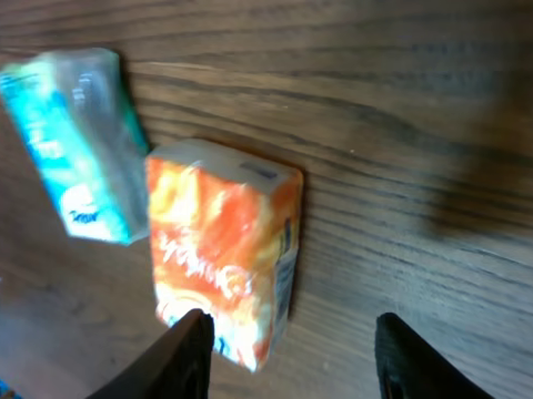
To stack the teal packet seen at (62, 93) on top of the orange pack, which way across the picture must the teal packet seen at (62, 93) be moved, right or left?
Right

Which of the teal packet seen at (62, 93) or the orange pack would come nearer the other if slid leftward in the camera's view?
The orange pack

